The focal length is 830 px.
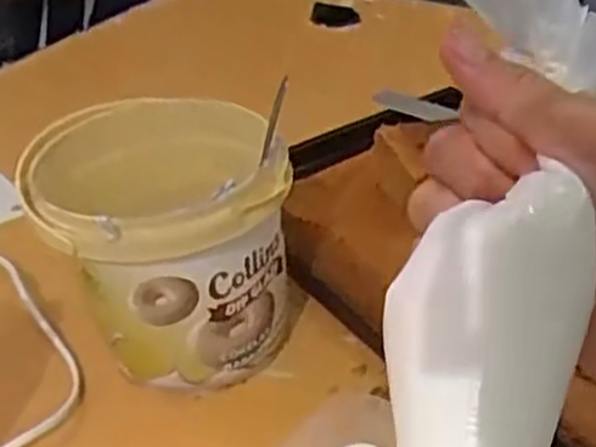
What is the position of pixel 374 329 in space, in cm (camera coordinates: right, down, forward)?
(4.4, 6.1, 47.8)

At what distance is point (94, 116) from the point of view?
1.570 feet

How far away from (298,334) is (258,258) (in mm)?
79

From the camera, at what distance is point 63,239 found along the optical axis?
0.41 meters

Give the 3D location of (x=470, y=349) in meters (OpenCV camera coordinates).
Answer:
(0.045, 0.033, 0.216)

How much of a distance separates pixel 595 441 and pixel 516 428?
17.8 cm

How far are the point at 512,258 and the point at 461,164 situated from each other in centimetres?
6.0

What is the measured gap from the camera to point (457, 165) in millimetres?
274

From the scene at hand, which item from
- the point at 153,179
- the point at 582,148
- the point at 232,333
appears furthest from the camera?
the point at 153,179

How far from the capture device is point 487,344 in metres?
0.22

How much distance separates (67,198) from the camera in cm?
50.4

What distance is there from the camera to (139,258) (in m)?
0.41

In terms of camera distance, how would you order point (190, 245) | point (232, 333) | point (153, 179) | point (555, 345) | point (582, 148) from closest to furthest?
point (555, 345) < point (582, 148) < point (190, 245) < point (232, 333) < point (153, 179)

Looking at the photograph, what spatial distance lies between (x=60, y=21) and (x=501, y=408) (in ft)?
3.92

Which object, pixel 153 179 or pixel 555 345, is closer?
pixel 555 345

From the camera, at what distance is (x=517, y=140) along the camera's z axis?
0.25m

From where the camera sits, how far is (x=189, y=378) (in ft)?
1.52

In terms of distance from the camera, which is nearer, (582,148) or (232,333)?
(582,148)

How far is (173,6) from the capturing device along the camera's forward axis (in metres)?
0.99

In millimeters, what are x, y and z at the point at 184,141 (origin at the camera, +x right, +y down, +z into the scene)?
(-64, -46, 501)

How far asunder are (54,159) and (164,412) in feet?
0.50

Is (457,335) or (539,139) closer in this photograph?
(457,335)

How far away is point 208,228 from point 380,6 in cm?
57.5
